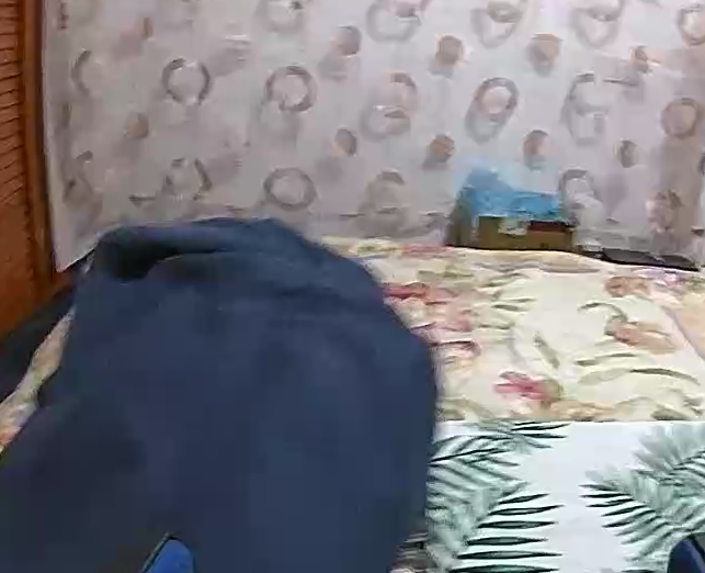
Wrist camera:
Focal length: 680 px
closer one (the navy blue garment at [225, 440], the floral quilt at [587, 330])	the navy blue garment
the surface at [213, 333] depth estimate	28 centimetres
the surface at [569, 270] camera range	132 centimetres
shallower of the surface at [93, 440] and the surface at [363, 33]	the surface at [93, 440]
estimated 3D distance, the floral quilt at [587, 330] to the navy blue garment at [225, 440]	93 centimetres
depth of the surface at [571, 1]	179 centimetres
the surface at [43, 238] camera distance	113 centimetres
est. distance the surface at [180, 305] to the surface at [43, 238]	96 centimetres
